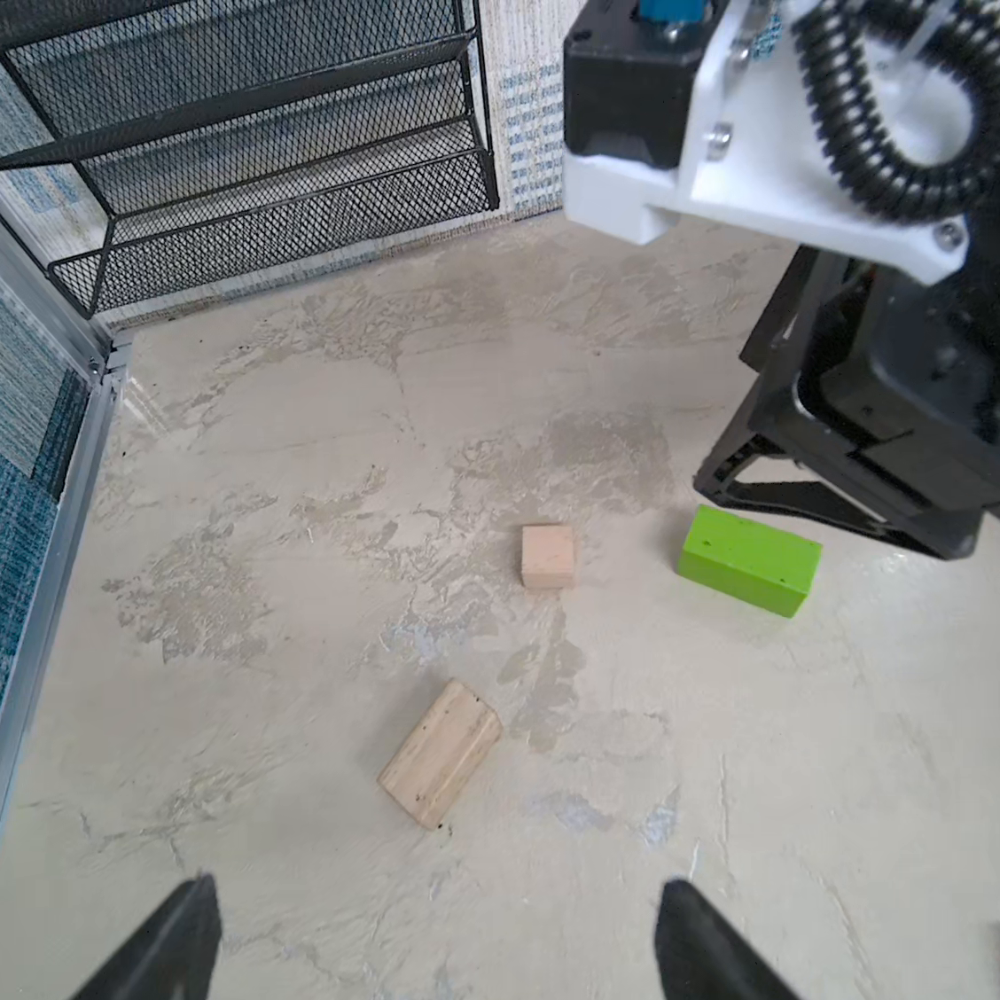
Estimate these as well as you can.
Q: Would you mind estimating how wide the short tan plank near column 440, row 754 is? Round it. Answer in a sentence.
A: The breadth of the short tan plank near column 440, row 754 is about 3 cm.
Q: Find the distance between the short tan plank near column 440, row 754 and the camera. Round it. Answer in a sentence.
A: Along the camera's viewing axis, the short tan plank near column 440, row 754 is 29 cm out.
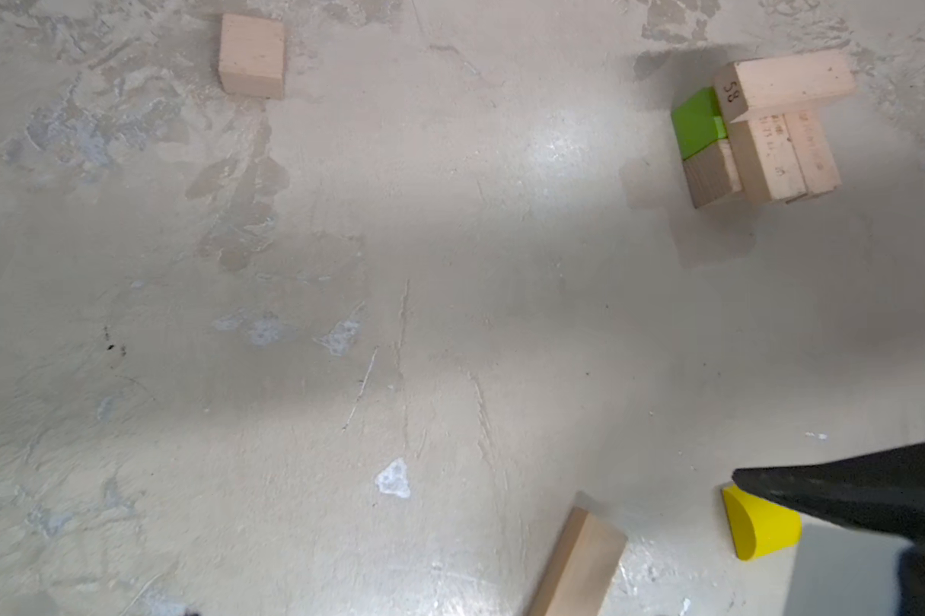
Q: Would you mind estimating how wide the tan cube near column 252, row 54 is? Round it. Answer in a sentence.
A: The breadth of the tan cube near column 252, row 54 is about 3 cm.
Q: Find the distance between the lime-green brick near column 697, row 119 and the camera. Round it. Answer in a sentence.
A: Along the camera's viewing axis, the lime-green brick near column 697, row 119 is 30 cm out.
